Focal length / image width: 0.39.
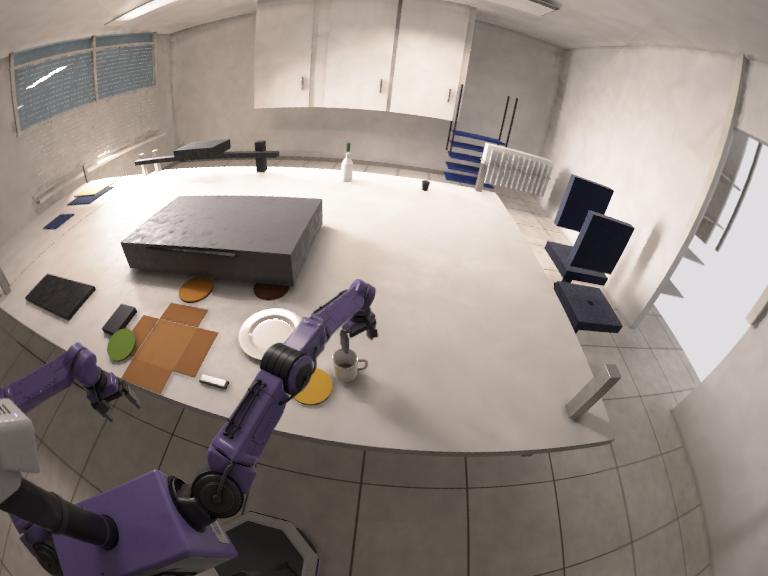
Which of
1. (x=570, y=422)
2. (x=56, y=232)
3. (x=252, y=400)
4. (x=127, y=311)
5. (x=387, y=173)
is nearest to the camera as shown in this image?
(x=252, y=400)

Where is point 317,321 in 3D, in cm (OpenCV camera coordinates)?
(-14.4, 7.3, 63.4)

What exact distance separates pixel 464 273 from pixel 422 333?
53.6cm

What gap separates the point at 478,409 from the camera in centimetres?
96.7

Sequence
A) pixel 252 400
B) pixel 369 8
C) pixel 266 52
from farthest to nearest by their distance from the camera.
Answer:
pixel 266 52, pixel 369 8, pixel 252 400

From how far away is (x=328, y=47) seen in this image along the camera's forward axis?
11.288ft

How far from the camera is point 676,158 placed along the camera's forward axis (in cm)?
177.9

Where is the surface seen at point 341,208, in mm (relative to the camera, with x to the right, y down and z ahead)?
(-305, -570, 2072)

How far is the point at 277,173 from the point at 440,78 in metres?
2.99

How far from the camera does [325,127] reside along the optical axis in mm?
5081

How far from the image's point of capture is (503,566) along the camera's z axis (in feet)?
3.26

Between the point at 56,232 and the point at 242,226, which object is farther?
the point at 56,232

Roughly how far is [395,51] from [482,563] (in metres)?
5.56

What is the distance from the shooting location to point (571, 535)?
3.535 ft

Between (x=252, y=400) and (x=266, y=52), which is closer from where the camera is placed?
(x=252, y=400)

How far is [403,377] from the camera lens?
1.05 meters

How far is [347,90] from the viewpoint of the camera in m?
3.90

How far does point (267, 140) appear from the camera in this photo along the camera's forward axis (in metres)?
5.26

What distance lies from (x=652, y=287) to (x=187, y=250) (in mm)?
3923

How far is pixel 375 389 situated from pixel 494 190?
523.7cm

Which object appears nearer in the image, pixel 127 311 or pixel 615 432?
pixel 127 311

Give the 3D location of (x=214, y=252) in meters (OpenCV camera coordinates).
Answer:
(-0.796, -0.167, 1.239)

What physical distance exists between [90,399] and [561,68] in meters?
6.84
